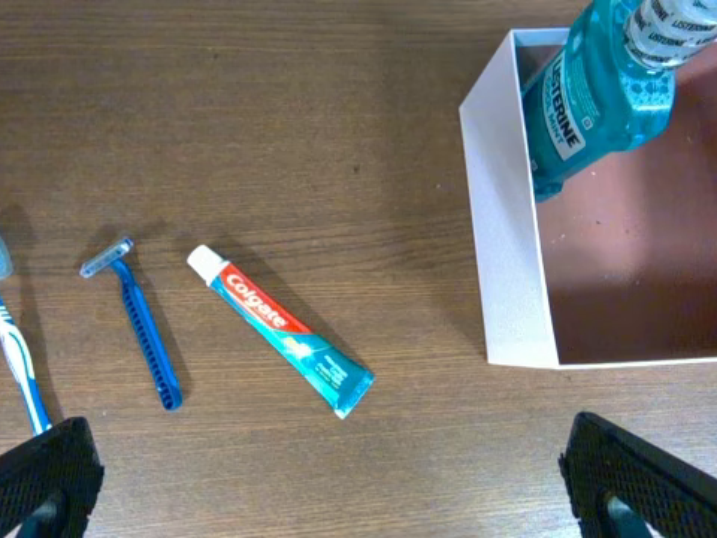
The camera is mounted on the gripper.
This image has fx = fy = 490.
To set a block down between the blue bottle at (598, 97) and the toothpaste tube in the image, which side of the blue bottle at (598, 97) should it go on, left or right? left
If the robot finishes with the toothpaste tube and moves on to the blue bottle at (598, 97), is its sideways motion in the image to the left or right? right
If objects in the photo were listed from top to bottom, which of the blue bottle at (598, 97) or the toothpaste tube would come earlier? the blue bottle
